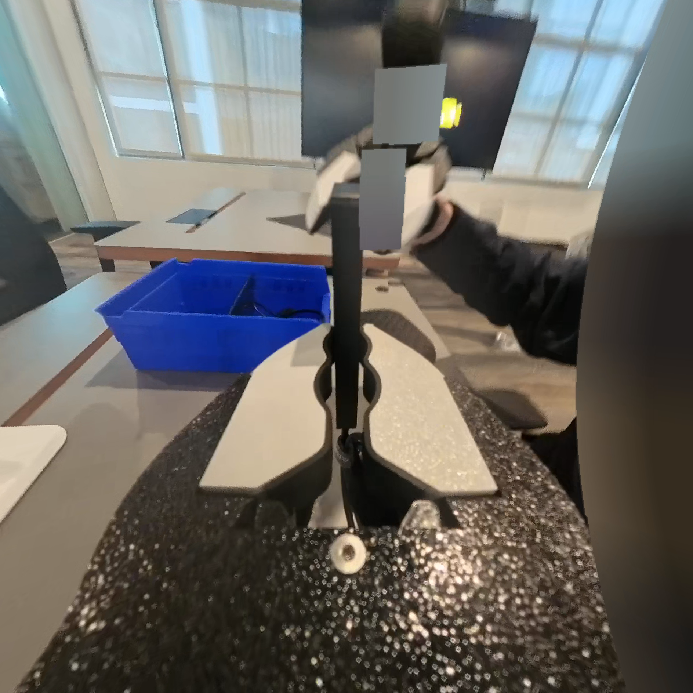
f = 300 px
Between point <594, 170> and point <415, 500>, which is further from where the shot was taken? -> point <594, 170>
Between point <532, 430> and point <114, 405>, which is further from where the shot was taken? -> point <532, 430>
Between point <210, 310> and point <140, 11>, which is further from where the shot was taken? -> point <140, 11>
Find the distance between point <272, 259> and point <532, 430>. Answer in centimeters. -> ~66.7 cm
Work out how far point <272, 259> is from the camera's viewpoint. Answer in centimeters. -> ~74.8 cm
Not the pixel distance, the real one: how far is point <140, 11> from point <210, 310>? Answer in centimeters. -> ~418.1 cm
